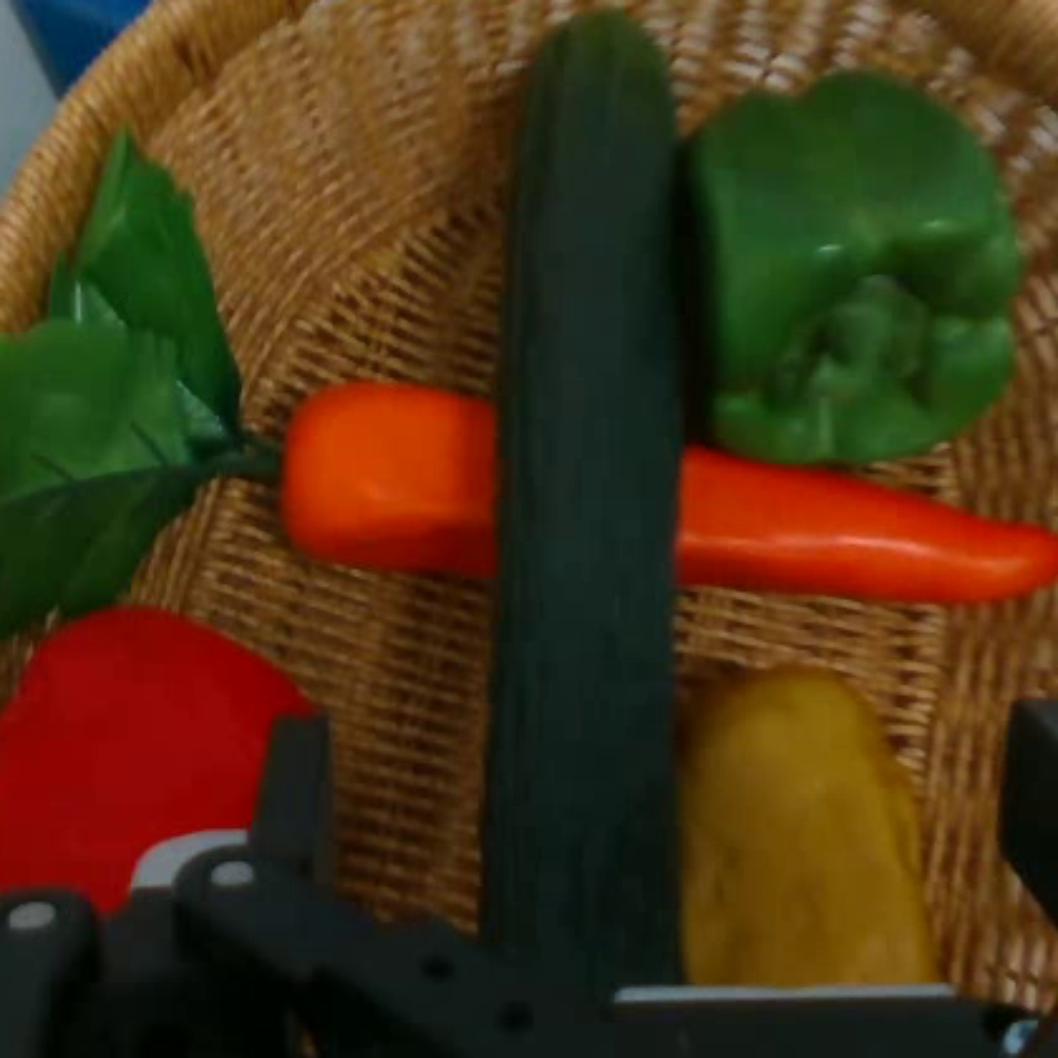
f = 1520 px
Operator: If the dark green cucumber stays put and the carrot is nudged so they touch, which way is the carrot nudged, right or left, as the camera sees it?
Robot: right
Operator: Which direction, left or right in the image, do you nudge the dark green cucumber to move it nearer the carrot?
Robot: left
